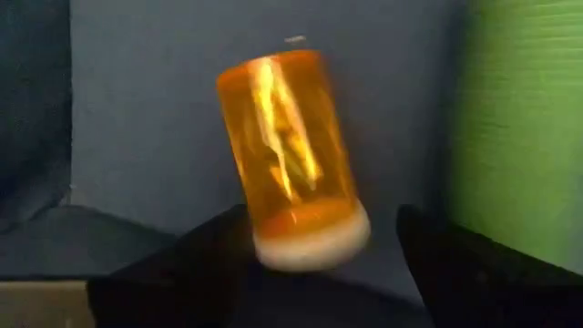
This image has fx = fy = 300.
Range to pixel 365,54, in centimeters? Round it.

Around 12 centimetres.

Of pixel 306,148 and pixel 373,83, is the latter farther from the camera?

Yes.

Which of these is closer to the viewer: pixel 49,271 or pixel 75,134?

Pixel 49,271.

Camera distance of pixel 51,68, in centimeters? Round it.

Around 14 centimetres.

